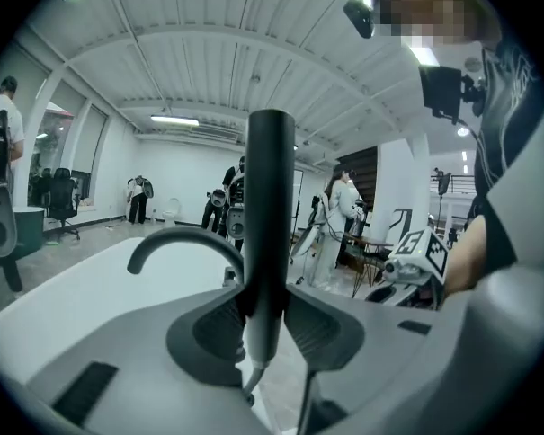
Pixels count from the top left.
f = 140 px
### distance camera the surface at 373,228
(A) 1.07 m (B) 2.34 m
(B)

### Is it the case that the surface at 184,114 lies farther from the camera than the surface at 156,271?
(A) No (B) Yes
(B)

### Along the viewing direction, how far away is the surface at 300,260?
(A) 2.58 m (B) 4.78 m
(A)

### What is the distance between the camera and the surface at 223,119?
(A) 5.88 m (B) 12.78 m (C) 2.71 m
(C)

